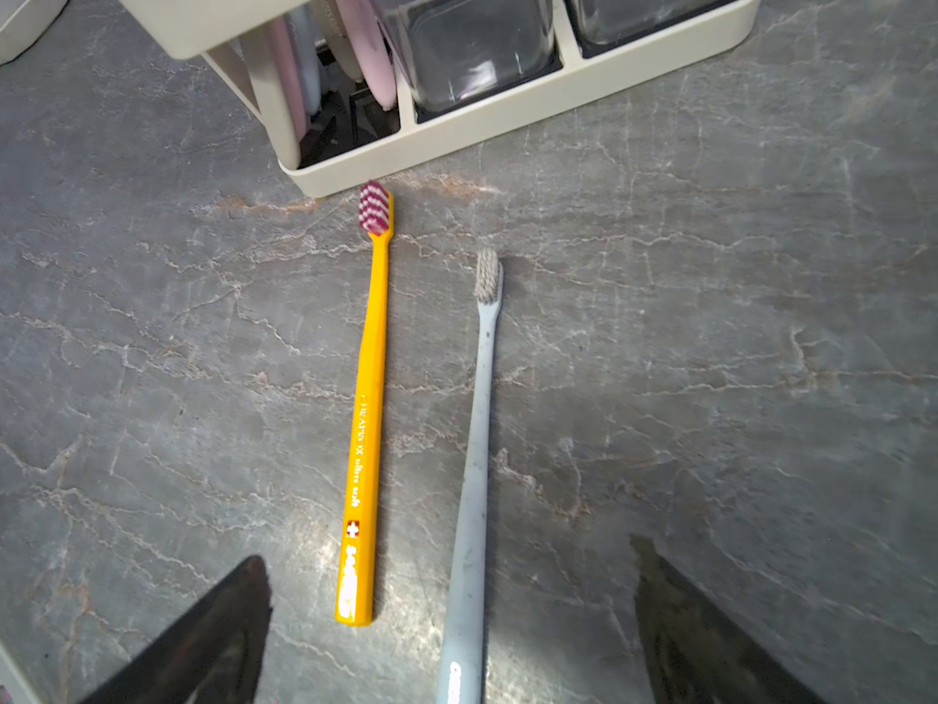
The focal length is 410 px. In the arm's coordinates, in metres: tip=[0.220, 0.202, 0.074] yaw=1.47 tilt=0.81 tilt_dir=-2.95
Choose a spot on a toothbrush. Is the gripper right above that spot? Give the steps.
Toothbrush: pixel (376, 206)
Going straight down, the gripper lands at: (500, 547)
Gap right in the picture: about -0.051 m
Gap up in the picture: about 0.137 m
Picture right, in the arm's axes = (cos(yaw), sin(yaw)) = (cos(1.47), sin(1.47)) = (0.101, 0.995)
Picture up, in the arm's axes = (-sin(yaw), cos(yaw)) = (-0.995, 0.101)
Move = gap right * picture right + gap up * picture up = -0.051 * (0.101, 0.995) + 0.137 * (-0.995, 0.101) = (-0.141, -0.037) m
Goal = tip + move = (0.220, 0.202) + (-0.141, -0.037) = (0.079, 0.165) m
Length of the move = sqrt((-0.141)^2 + (-0.037)^2) = 0.146 m
Lined up (within 0.02 m)? 0.146 >= 0.02, so no
